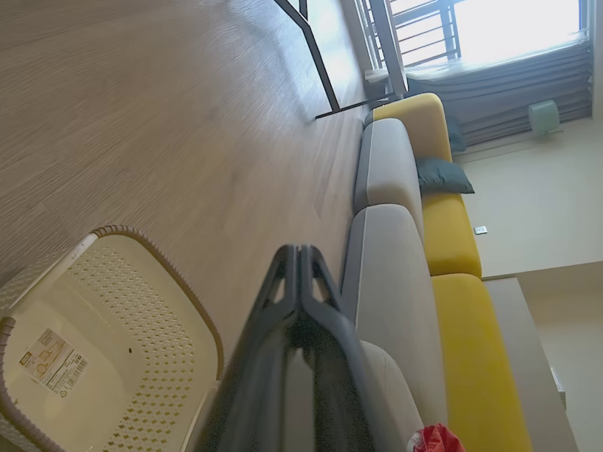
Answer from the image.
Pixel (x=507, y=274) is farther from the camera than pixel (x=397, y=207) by 0.5 metres.
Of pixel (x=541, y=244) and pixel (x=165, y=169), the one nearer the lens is pixel (x=165, y=169).
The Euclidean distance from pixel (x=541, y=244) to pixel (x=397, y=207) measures 1.4 metres.
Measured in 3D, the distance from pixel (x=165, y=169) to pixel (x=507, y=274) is 2.4 metres.
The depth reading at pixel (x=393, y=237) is 1.7 metres.
